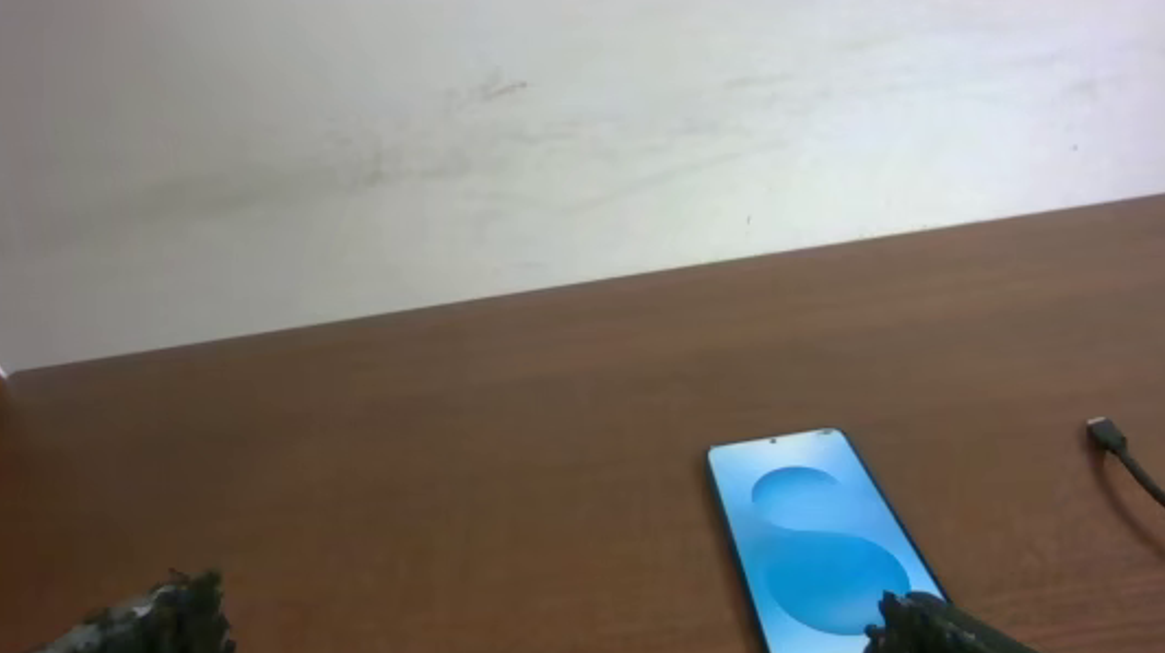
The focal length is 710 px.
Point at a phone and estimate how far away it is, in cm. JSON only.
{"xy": [820, 544], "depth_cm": 31.2}
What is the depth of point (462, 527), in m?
0.374
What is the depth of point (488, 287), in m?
0.635
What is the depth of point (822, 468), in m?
0.355
